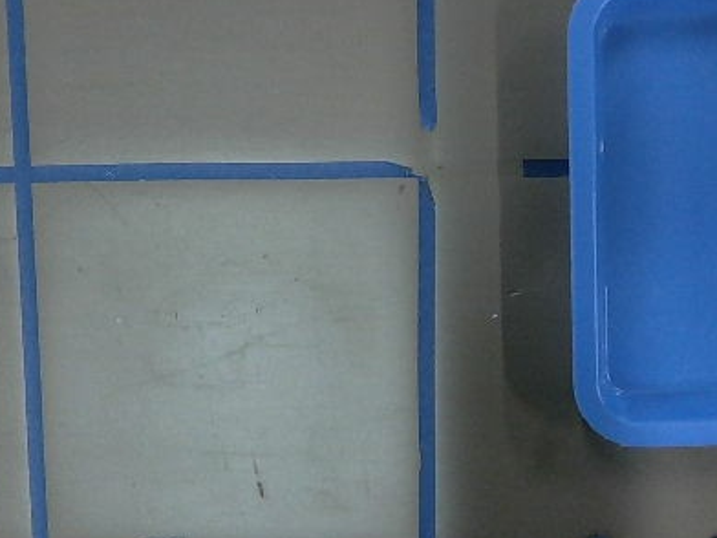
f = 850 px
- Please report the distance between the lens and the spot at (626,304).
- approx. 49.7 centimetres
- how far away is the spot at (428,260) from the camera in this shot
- approx. 50.3 centimetres
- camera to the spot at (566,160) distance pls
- approx. 49.0 centimetres
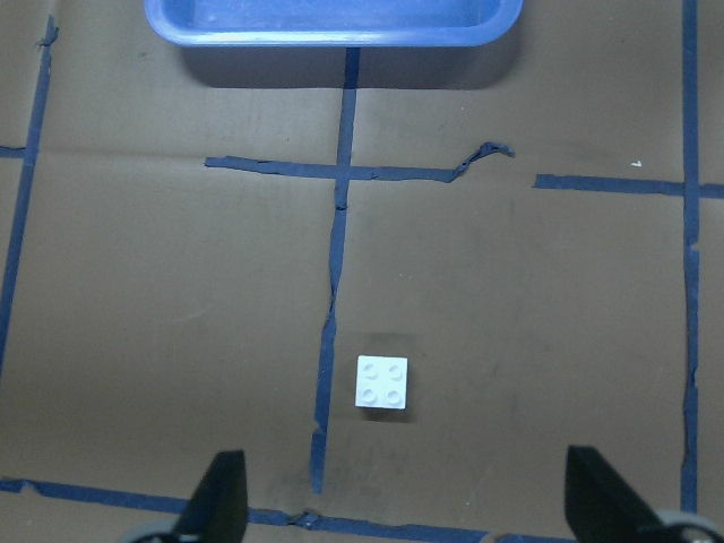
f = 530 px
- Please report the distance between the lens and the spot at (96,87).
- approx. 40.0 centimetres
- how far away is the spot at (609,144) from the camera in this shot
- approx. 36.3 centimetres
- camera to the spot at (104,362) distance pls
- approx. 37.1 centimetres
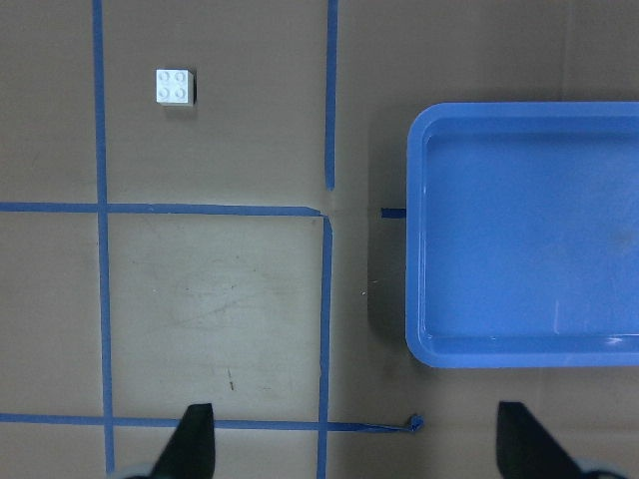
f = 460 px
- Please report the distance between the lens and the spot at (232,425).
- approx. 52.0 centimetres
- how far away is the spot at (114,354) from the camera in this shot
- approx. 51.2 centimetres
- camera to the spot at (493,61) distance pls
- approx. 47.6 centimetres
